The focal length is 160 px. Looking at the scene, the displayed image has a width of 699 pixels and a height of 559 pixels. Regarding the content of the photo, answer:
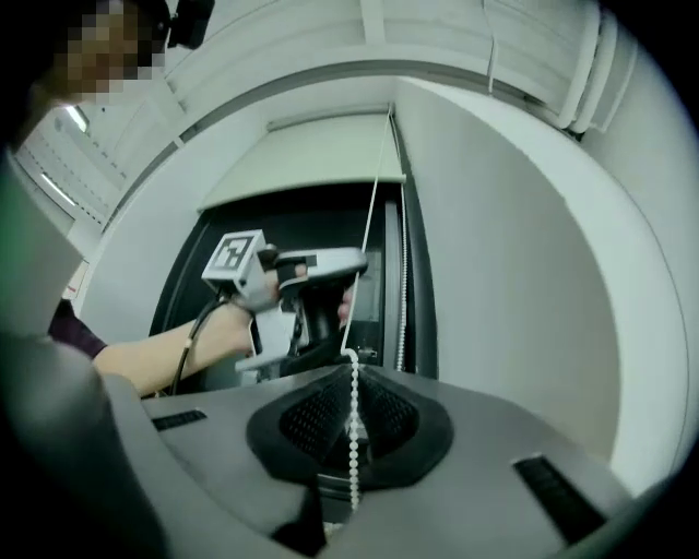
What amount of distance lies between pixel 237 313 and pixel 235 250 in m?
0.072

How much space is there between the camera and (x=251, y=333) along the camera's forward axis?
15.3cm

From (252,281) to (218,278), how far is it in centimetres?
4.1

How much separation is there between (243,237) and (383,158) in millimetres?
487

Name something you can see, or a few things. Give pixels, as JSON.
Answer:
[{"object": "bead chain", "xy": [353, 437]}]

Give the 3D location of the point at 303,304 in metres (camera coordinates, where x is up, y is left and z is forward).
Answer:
(-0.030, 0.058, 0.196)

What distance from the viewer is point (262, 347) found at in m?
0.148

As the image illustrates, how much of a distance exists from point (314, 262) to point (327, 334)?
0.294ft

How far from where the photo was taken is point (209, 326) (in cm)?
15.7

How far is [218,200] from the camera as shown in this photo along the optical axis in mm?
447

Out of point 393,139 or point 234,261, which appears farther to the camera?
point 393,139

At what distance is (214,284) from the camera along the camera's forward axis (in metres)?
0.160

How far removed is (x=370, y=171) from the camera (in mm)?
415

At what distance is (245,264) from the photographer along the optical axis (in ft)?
0.494

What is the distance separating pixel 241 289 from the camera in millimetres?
148

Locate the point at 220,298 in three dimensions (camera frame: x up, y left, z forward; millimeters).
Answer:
(-23, 159, 170)
